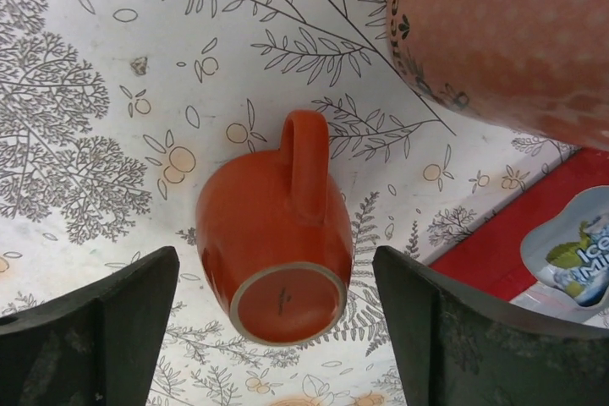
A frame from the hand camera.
The straight-line distance between the gripper tips and the tipped orange mug @ (274, 245) is 0.038 meters.
